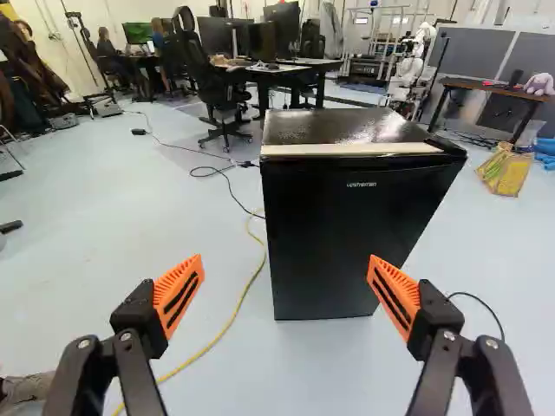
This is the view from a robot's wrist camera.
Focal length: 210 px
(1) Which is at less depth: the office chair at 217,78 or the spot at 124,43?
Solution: the office chair at 217,78
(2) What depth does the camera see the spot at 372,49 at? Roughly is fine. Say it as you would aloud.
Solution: five hundred ten centimetres
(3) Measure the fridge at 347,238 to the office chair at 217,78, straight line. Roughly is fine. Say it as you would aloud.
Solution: one hundred eighty-nine centimetres
